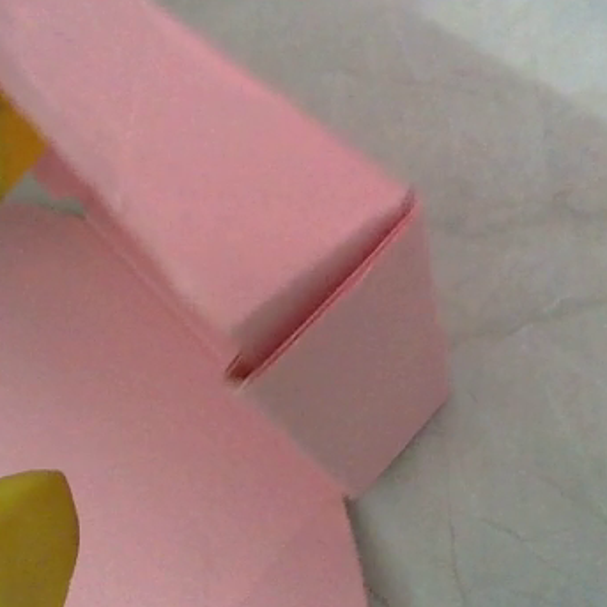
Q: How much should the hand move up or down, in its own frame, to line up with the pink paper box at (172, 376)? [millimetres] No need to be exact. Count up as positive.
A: -67
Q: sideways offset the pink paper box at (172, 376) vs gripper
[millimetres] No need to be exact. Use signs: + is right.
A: -62
